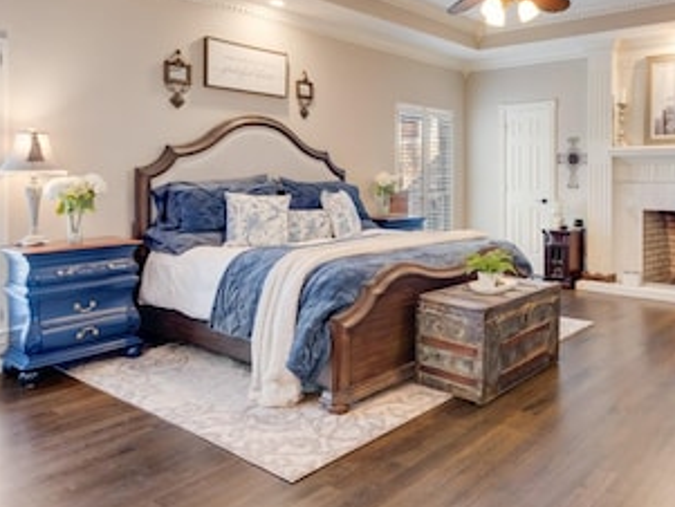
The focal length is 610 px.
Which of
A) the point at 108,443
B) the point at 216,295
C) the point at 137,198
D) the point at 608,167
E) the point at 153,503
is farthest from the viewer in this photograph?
the point at 608,167

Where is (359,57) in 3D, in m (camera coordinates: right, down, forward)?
(0.26, -2.07, 6.26)

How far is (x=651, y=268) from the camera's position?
6.08m

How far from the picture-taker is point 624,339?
4.42 metres

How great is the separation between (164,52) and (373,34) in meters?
2.17

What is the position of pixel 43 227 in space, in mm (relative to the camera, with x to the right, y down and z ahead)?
(-1907, -217, 4606)

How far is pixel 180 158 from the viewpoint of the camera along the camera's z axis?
16.8 feet

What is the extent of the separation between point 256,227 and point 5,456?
2.14m

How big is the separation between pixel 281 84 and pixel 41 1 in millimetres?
1956

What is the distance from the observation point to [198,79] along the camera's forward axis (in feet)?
17.0

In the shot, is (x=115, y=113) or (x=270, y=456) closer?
(x=270, y=456)

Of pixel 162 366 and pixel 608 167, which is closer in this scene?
pixel 162 366

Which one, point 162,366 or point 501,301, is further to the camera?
point 162,366

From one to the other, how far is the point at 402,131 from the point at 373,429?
4352 mm

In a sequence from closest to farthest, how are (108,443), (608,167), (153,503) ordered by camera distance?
(153,503), (108,443), (608,167)

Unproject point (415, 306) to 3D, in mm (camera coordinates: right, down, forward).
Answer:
(501, 308, 3743)

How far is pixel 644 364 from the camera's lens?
3.85 m

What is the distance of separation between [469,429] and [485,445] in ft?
0.59

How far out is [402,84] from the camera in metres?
6.71

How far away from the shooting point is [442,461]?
9.20 ft

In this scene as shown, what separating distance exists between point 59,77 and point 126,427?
245 centimetres

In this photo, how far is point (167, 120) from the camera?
199 inches

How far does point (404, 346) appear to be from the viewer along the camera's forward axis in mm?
3723
